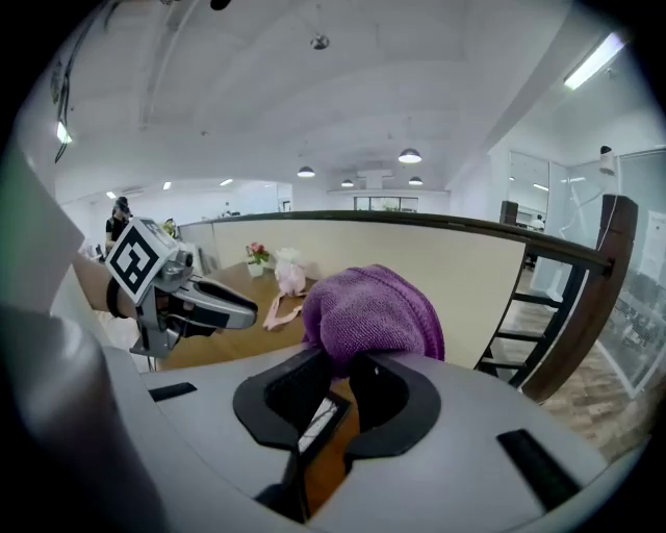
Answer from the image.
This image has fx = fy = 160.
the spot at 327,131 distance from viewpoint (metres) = 3.42
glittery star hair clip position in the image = No glittery star hair clip in this image.
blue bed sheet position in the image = Not visible.
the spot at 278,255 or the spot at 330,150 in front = spot at 278,255
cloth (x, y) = 369,307
